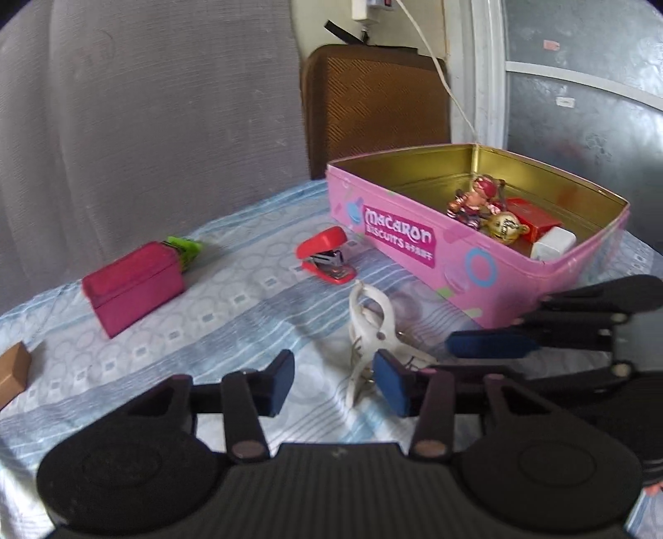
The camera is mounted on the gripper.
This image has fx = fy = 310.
Estimate how far point x=360, y=226 lies from point x=335, y=479 in the physical scene. Answer in inches.
12.0 inches.

Estimate how far point x=204, y=53 lies from point x=181, y=227 in the physical scene. Answer in inches.
9.9 inches.

Estimate how far point x=283, y=109 lies from point x=396, y=372 in the physical scene. Answer in inches.
16.8 inches.

Find the distance between point x=204, y=53 and the camera. Answer in inches.
11.7 inches.

i need the depth for point x=181, y=227
Answer in inches.
15.8 inches.

